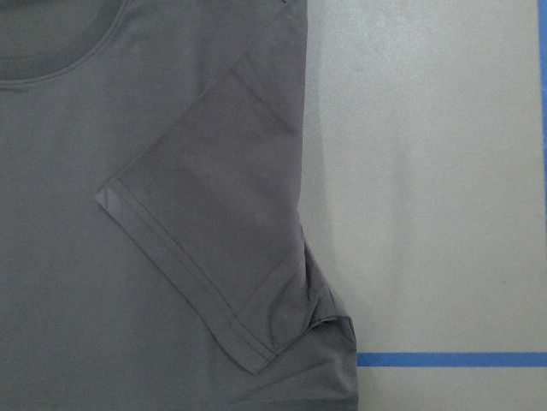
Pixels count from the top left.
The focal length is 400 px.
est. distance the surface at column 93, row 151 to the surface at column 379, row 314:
24.0 cm
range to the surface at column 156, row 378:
28.7 cm
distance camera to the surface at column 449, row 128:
27.4 cm
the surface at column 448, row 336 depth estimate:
27.0 cm
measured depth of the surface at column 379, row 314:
27.5 cm
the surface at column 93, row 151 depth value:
29.7 cm
